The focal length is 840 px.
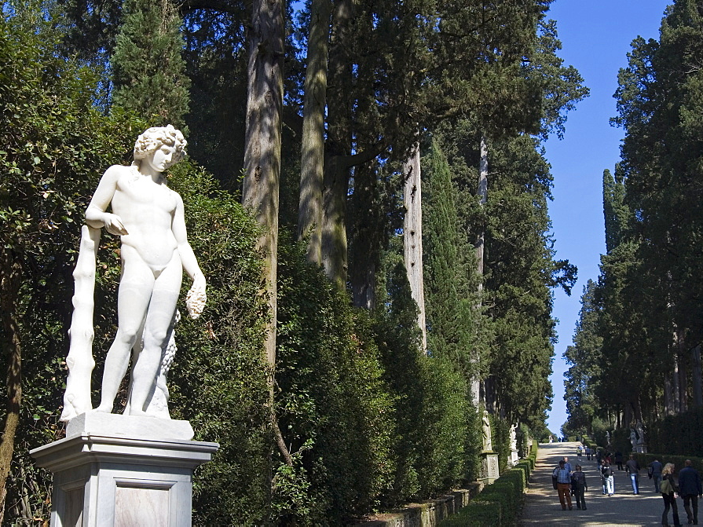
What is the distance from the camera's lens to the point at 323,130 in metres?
13.4

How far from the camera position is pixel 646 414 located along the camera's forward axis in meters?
67.0

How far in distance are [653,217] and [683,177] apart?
2.18m

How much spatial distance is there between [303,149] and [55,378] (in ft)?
21.4

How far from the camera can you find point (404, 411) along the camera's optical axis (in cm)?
1621

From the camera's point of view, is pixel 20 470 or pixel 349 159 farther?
pixel 349 159

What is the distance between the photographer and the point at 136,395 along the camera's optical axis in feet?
17.4

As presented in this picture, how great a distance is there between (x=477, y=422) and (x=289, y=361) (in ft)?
65.7

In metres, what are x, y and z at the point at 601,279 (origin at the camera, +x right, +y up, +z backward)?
(15.64, -1.03, -52.17)

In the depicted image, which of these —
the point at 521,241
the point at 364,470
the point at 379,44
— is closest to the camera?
the point at 364,470

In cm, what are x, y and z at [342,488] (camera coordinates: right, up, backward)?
(-11, -296, -1096)

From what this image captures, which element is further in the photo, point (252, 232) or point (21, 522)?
point (252, 232)

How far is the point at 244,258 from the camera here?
369 inches

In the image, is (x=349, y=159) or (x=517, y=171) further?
(x=517, y=171)

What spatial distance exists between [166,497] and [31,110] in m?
3.66

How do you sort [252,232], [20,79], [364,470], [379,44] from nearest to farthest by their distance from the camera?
[20,79]
[252,232]
[364,470]
[379,44]

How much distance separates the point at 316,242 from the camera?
1331 cm

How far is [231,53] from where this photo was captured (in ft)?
55.9

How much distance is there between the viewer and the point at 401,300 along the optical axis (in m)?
22.1

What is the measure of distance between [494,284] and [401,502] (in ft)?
85.1

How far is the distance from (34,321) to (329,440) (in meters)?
4.29

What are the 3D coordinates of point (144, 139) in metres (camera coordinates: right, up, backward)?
(-1.40, 0.84, -5.65)

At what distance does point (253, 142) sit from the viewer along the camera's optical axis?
1095cm
